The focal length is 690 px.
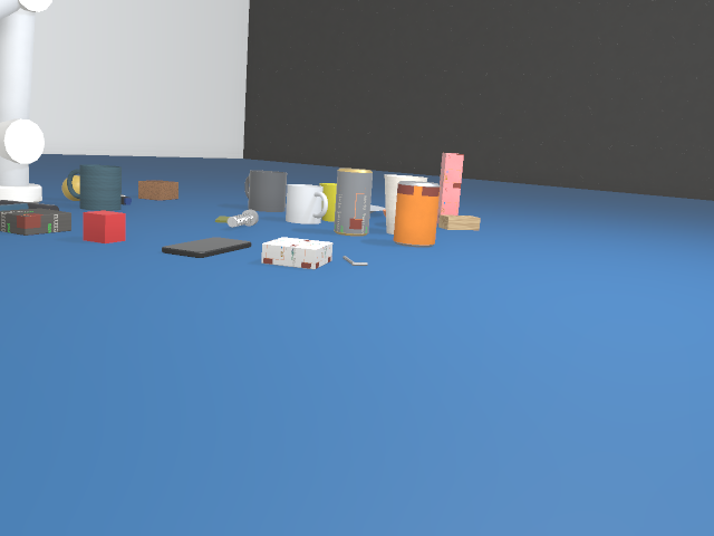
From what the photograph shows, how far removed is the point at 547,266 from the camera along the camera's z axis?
108.5cm

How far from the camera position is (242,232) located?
3.997ft

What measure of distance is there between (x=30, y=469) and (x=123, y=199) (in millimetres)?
1260

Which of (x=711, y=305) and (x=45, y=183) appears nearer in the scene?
(x=711, y=305)

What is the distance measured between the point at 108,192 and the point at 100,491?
45.77 inches

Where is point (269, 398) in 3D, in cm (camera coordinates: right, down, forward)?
(-5.8, 8.6, 45.4)

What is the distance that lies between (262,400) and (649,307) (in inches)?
22.09

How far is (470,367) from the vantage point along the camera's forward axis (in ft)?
1.79

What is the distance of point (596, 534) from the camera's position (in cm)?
31.7

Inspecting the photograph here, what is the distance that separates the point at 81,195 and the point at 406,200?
67.6 cm

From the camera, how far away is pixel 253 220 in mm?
1310

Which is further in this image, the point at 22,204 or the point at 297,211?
the point at 297,211

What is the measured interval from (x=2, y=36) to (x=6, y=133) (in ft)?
0.64

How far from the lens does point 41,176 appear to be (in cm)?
213.3

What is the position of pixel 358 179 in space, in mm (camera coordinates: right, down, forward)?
(3, -162, 1256)

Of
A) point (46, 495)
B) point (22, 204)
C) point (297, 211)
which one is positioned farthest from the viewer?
point (297, 211)

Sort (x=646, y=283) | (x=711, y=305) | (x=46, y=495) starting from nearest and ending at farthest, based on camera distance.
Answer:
1. (x=46, y=495)
2. (x=711, y=305)
3. (x=646, y=283)

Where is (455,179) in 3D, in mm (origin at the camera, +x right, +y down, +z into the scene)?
(219, -196, 1524)

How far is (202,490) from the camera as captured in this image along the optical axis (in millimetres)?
330

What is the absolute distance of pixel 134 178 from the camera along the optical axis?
2365 millimetres

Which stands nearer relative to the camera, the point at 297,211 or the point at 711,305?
the point at 711,305

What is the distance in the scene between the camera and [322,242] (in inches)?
38.31

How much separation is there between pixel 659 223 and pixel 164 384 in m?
1.87
